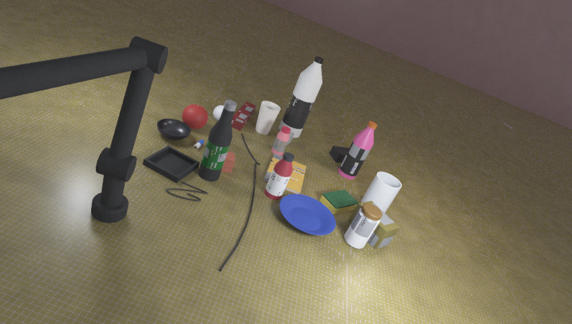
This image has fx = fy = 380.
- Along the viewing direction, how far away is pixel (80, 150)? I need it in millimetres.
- 956 mm
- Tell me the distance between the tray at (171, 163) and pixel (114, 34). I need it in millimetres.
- 988 mm
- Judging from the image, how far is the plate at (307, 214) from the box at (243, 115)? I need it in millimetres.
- 488 mm
